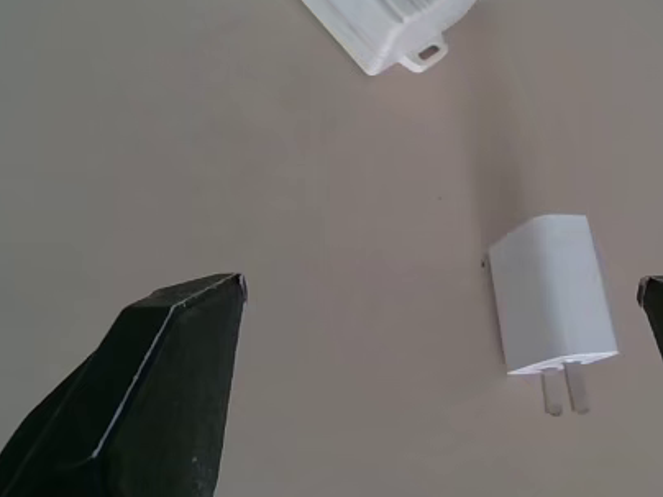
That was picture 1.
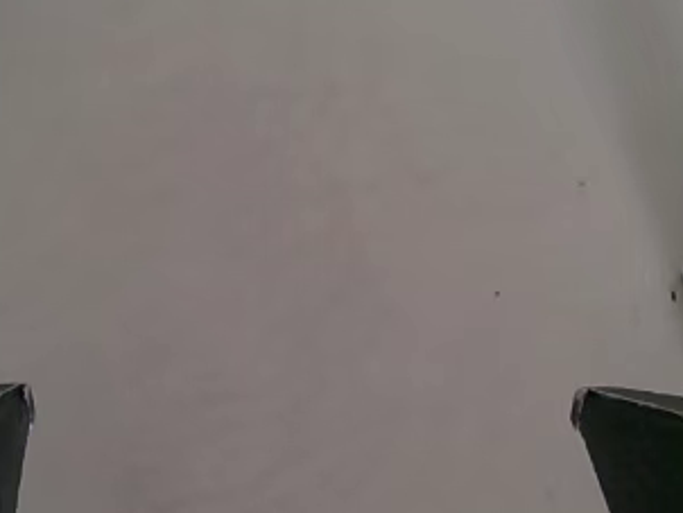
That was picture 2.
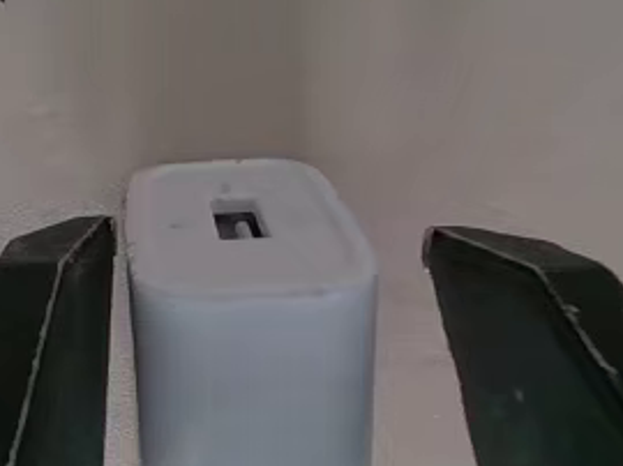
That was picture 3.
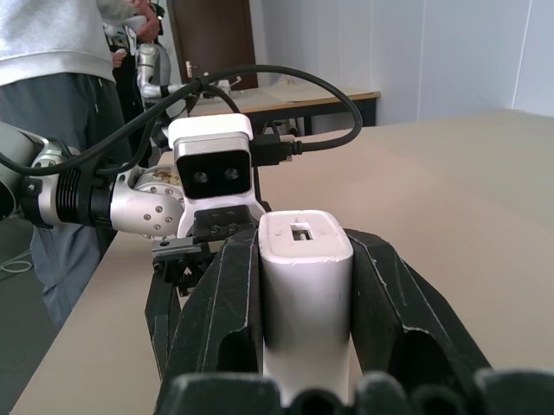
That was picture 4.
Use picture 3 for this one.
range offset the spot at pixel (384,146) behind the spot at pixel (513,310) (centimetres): 3.4
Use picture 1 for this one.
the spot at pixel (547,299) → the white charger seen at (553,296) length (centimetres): 0.3
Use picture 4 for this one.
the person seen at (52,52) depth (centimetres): 81.8
